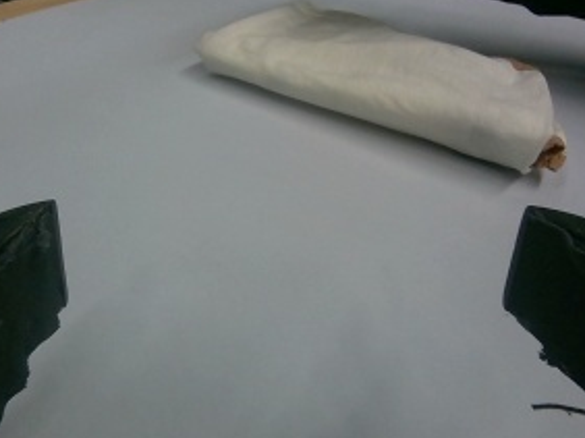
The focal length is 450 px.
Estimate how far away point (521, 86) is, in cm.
25.3
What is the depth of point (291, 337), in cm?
16.1
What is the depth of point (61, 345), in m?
0.154
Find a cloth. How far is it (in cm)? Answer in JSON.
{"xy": [384, 84], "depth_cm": 25.9}
